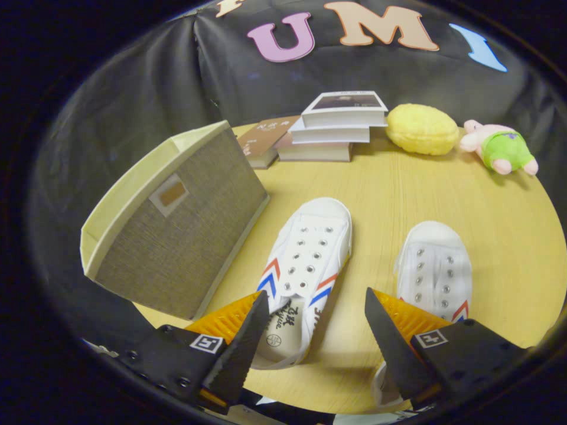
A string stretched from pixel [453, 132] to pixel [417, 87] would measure 418 mm.
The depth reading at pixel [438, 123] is 248 mm.
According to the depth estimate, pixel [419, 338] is 52 mm from the camera.
